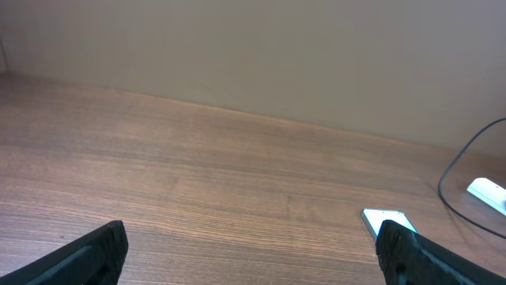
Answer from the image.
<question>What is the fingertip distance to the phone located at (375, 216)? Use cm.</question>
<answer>approx 33.9 cm</answer>
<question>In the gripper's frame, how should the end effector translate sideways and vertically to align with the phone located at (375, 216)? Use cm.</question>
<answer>right by 17.8 cm; down by 18.9 cm</answer>
